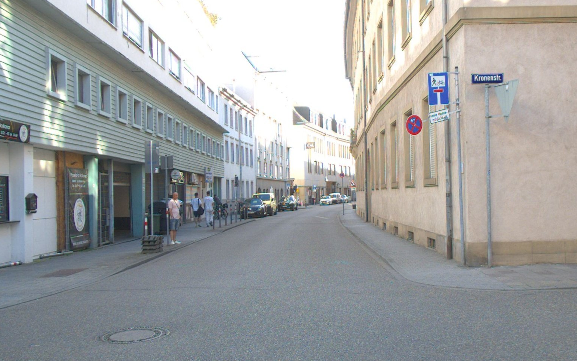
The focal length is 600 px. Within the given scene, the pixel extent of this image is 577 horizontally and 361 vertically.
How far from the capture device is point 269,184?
70371mm

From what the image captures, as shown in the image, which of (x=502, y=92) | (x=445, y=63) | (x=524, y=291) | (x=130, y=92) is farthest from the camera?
(x=130, y=92)

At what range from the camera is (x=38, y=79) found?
16.1 metres

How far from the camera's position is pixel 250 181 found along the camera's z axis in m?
60.6

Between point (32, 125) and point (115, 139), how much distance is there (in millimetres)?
6354

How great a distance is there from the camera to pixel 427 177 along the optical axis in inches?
637

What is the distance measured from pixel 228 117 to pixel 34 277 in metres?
39.4

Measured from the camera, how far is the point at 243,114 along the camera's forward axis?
5873 cm

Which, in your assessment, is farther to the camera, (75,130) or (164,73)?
(164,73)

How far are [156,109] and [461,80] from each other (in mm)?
18234

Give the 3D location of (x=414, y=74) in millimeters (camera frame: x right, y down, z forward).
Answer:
(3663, -2937, 17443)

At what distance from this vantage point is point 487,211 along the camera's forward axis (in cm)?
1205

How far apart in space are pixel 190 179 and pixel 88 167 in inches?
633

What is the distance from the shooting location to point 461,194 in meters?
12.7

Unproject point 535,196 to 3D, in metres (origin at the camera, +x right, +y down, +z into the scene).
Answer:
(5.03, 0.31, 12.06)

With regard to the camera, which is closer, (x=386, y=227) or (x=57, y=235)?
(x=57, y=235)

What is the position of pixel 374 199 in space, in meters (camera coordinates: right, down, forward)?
(4.25, 0.88, 29.38)

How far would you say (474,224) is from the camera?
12.0 m

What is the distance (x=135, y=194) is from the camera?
26.4m

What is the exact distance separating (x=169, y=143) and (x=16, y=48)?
1540 centimetres

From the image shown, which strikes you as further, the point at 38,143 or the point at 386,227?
the point at 386,227

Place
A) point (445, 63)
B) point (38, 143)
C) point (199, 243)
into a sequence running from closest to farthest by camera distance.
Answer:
point (445, 63) → point (38, 143) → point (199, 243)

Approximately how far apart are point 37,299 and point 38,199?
7.80m
